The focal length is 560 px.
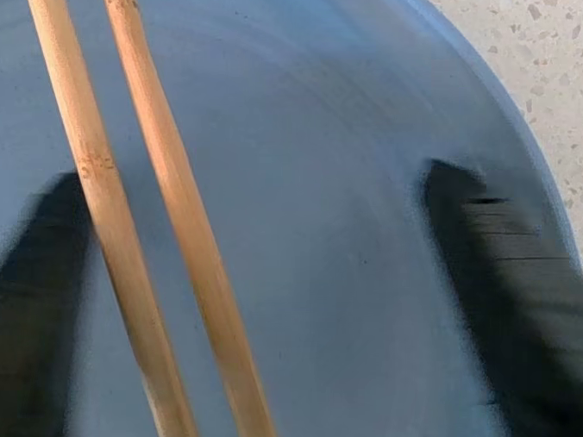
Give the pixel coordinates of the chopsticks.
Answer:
(172, 171)

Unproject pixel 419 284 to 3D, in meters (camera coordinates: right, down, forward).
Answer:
(0.030, 0.016, 0.140)

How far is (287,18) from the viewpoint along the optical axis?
0.131m

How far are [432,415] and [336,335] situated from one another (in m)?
0.029

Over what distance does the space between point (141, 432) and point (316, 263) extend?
58 millimetres

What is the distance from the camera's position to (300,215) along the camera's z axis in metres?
0.137

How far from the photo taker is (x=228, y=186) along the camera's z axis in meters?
0.133

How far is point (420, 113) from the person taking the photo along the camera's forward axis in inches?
5.32

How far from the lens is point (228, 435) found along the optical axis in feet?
0.429

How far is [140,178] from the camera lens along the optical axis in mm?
127

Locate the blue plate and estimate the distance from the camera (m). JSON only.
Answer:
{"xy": [349, 110], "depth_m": 0.137}

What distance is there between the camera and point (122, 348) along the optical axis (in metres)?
0.127

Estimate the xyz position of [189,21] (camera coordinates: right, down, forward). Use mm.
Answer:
(-24, -46, 127)

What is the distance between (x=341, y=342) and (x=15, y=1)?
11.0cm

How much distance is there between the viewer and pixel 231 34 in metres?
0.130
